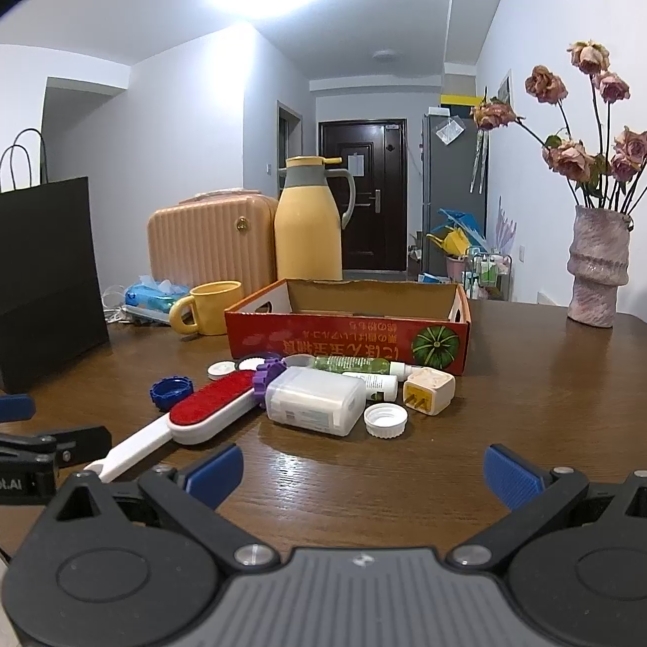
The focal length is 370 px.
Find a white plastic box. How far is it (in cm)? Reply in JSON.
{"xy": [318, 400], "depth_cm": 33.6}
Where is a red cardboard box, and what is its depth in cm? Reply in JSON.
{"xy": [417, 324], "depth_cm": 43.8}
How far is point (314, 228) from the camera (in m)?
0.690
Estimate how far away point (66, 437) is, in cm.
13.4
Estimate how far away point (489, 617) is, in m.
0.040
